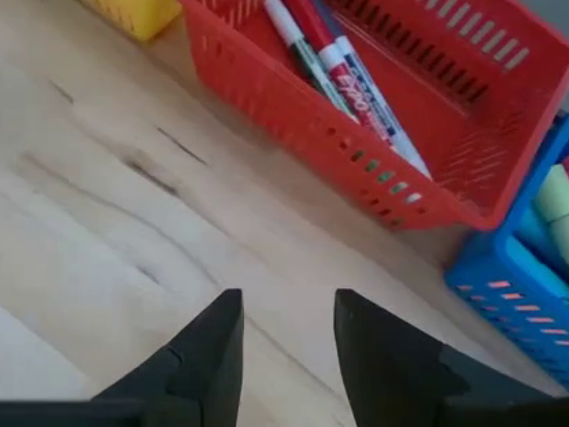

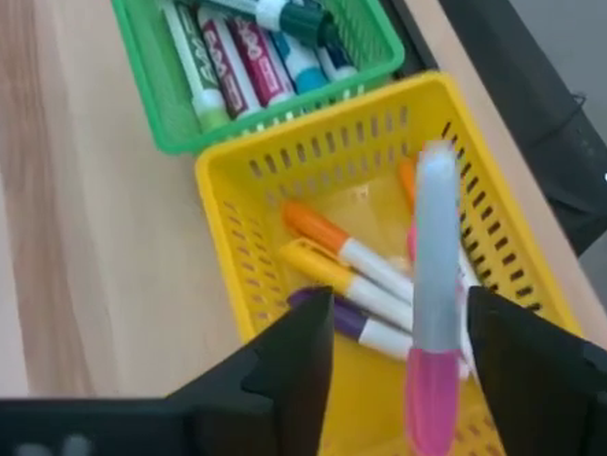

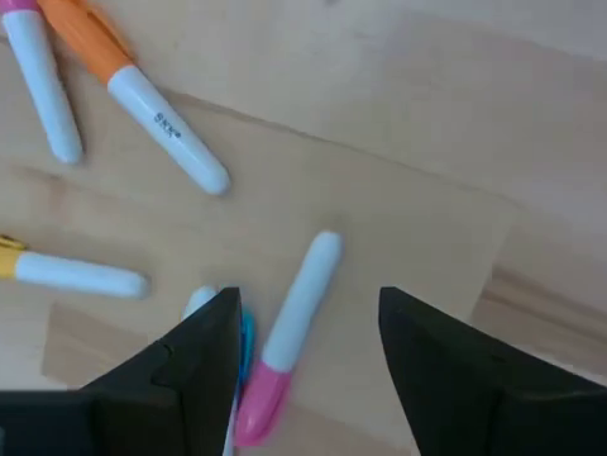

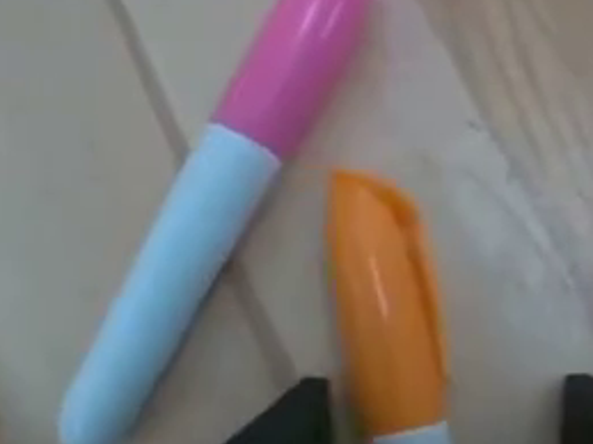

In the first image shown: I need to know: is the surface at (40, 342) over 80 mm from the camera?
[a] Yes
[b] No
[a]

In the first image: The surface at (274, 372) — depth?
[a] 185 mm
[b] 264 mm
[a]

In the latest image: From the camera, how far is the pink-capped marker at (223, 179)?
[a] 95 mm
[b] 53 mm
[a]

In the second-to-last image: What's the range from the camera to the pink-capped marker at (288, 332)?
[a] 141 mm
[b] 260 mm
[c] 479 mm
[a]

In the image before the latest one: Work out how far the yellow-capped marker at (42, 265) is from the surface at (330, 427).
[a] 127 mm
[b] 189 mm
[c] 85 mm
[a]

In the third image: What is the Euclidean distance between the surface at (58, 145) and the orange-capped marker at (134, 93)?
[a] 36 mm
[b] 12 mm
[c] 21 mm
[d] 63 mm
[a]

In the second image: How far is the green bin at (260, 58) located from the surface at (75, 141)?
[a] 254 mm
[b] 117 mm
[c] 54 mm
[b]

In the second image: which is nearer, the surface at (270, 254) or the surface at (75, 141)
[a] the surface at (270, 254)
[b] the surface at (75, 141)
[a]

